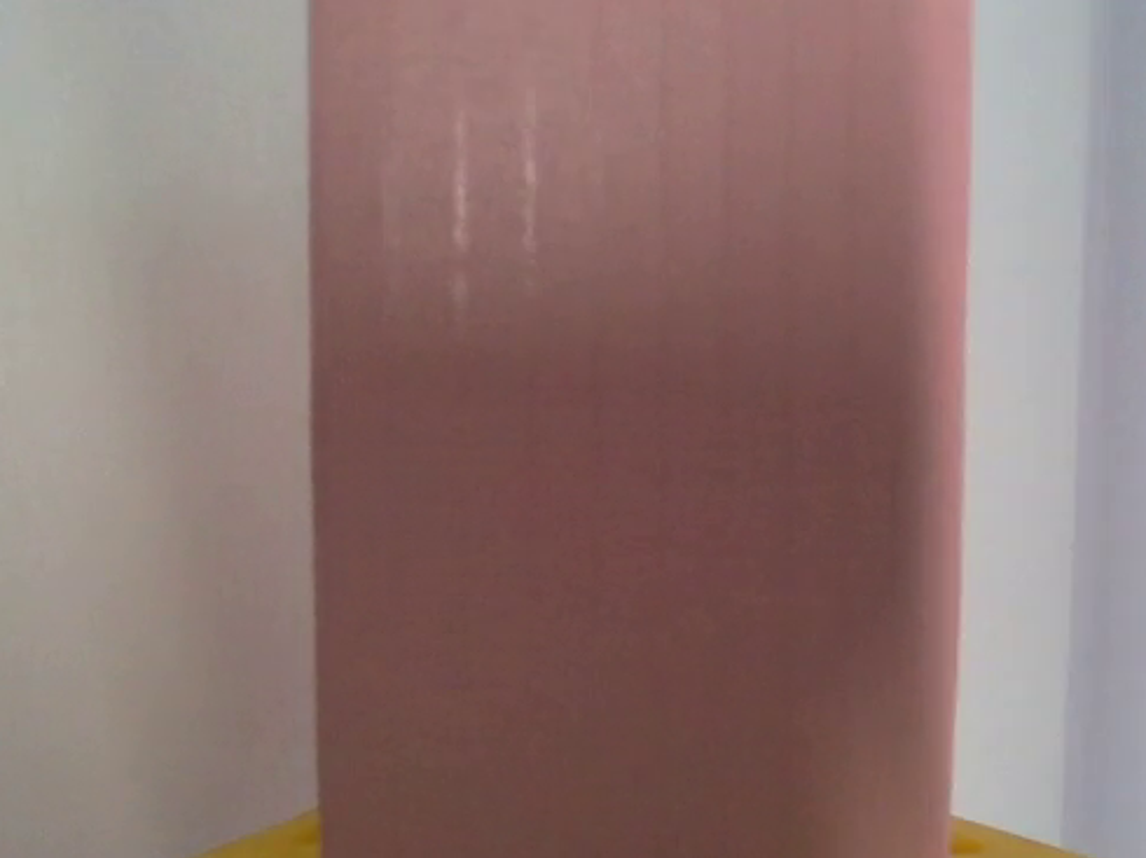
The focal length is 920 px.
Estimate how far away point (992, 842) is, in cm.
7.8
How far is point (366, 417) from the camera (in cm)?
5.6
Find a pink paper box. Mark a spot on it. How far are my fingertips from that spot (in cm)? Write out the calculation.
Where the fingertips would meet: at (643, 830), depth ≈ 9.4 cm
Pink paper box: at (630, 485), depth ≈ 5.8 cm
Ahead = object depth − fingertip depth = 5.8 − 9.4 = -3.6 cm
Right of the fingertips ≈ -0.1 cm
Down from the fingertips ≈ -3.6 cm
Distance = √(ahead² + right² + down²) = √((-3.6)² + (-0.1)² + (-3.6)²) = 5.1 cm
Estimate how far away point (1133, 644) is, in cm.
51.3
